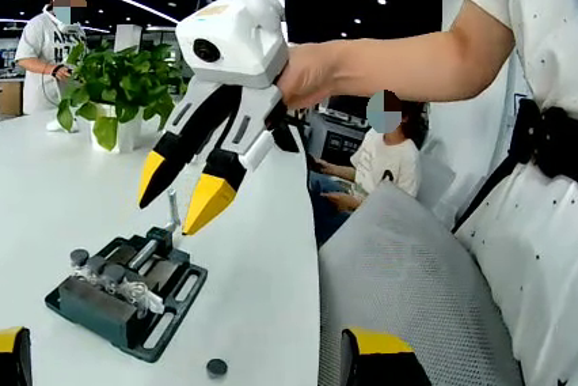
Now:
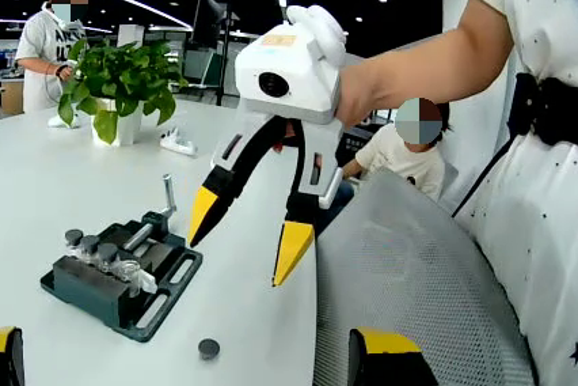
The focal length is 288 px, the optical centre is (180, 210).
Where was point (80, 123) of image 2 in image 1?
[79, 127]
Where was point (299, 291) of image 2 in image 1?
[302, 307]
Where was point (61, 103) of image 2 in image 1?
[60, 109]
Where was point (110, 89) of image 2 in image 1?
[110, 94]
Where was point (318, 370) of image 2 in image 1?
[321, 384]
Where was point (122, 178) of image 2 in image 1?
[123, 188]
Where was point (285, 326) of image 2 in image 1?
[289, 343]
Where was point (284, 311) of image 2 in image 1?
[288, 327]
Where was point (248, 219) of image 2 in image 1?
[248, 227]
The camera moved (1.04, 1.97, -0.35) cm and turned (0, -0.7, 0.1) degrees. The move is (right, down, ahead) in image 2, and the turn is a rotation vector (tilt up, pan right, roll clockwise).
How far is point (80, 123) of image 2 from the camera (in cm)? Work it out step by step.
Match in image 1: (79, 127)
Lens distortion: too large to triangulate
Depth by eye ≈ 96.3 cm
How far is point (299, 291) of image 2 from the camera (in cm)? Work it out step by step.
Match in image 1: (302, 307)
Lens distortion: too large to triangulate
Depth by eye ≈ 32.4 cm
